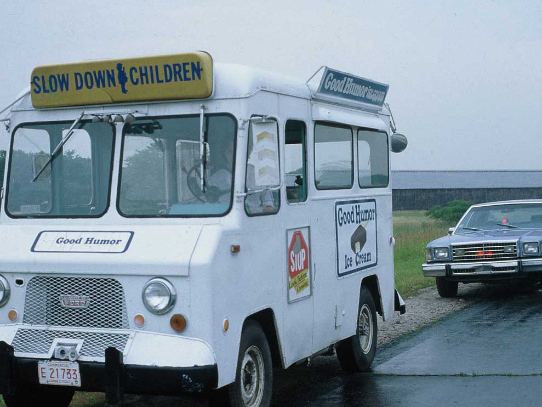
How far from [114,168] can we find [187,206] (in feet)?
2.19

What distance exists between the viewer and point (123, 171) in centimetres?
621

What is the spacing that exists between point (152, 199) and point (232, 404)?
161 cm

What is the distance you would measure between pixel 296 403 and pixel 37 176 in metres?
2.98

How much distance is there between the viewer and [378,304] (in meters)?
9.16

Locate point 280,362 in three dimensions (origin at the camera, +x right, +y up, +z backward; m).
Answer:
(0.08, -1.30, -6.65)

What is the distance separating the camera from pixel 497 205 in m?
15.6

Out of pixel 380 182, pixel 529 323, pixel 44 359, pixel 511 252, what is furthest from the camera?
pixel 511 252

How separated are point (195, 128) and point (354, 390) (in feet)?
10.3

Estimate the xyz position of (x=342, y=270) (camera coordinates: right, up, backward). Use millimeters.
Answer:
(693, -653, -7940)

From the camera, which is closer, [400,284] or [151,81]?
[151,81]

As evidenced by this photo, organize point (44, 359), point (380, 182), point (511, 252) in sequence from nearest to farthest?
point (44, 359)
point (380, 182)
point (511, 252)

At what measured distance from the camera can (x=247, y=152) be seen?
6.02 m

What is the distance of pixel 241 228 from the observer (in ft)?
19.4

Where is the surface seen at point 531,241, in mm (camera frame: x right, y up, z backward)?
(4463, -651, -13908)

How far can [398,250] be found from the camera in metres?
24.2

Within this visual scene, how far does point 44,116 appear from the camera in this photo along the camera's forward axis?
659cm

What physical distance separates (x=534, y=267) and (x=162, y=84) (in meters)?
9.53

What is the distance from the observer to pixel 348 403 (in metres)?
7.19

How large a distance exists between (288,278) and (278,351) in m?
0.60

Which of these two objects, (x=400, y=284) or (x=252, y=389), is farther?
(x=400, y=284)

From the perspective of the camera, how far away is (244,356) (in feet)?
19.7

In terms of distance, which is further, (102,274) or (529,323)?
(529,323)
